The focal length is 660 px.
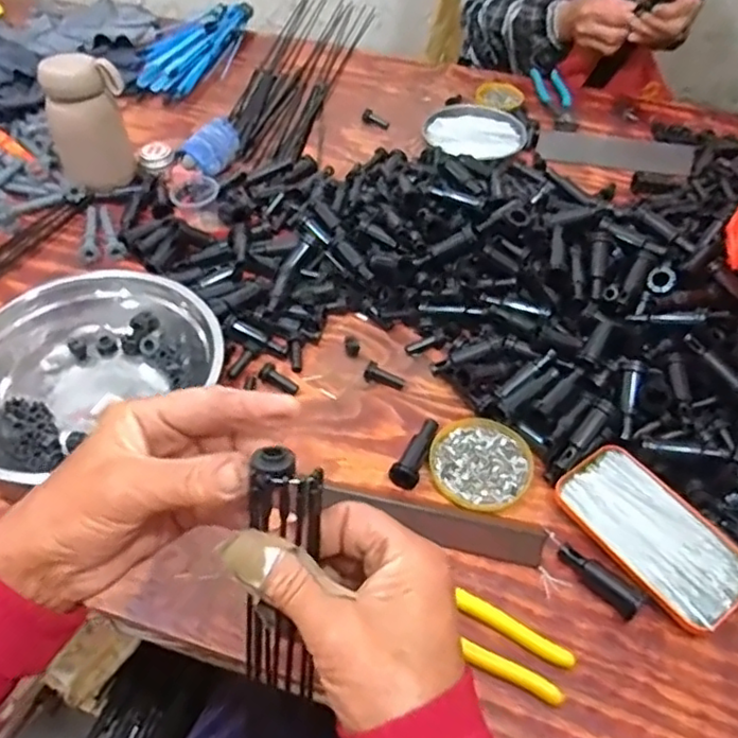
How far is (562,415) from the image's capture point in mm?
556

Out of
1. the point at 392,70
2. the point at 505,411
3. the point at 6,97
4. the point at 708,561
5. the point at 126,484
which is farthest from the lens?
the point at 392,70

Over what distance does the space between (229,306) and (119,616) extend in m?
0.29

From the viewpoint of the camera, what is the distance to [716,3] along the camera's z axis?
5.227ft

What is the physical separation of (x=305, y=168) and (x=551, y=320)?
14.73 inches

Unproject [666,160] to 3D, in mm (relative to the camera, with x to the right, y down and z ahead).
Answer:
(386, -270, 862)

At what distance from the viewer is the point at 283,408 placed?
30.1 centimetres

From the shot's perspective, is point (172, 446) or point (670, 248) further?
point (670, 248)

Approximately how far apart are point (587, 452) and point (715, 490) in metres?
0.10

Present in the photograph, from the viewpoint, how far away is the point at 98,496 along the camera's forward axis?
28.8cm

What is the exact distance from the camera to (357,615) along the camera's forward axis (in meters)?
0.27

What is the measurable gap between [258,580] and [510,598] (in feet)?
0.88

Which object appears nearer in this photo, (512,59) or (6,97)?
(6,97)

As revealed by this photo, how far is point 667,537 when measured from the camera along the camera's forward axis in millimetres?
512

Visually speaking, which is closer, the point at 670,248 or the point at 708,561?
the point at 708,561

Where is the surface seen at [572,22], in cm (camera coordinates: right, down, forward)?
(31.5, -53.7, 103.1)

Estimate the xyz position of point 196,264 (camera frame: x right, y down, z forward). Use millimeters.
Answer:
(-180, -109, 694)

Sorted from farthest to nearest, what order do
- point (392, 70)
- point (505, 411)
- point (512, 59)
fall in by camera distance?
point (512, 59) → point (392, 70) → point (505, 411)

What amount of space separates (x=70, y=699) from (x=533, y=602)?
0.88 meters

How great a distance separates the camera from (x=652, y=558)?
1.648 feet

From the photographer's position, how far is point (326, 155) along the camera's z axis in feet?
2.85

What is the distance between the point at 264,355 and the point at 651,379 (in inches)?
13.40

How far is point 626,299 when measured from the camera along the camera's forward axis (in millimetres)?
621
